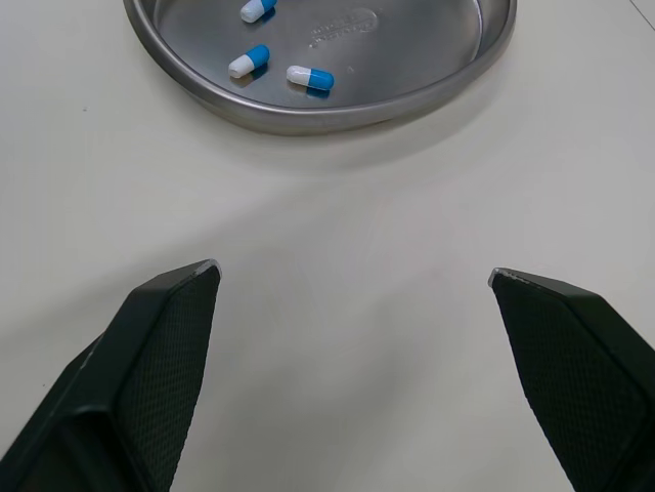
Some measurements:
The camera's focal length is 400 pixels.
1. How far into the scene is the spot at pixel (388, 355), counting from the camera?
14 cm
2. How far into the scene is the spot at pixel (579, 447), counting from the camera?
7 cm
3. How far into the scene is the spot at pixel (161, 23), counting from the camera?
17 cm
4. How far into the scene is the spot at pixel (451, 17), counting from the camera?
20 cm
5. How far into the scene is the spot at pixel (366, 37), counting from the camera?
19 cm
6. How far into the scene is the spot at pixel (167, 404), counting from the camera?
7 cm
